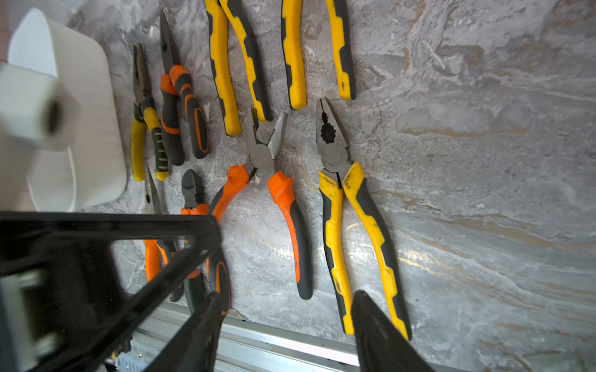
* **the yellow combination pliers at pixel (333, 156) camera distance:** 167 millimetres
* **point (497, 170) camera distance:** 141 millimetres
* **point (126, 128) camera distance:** 301 millimetres
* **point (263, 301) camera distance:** 232 millimetres
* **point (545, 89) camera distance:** 128 millimetres
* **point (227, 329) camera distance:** 261 millimetres
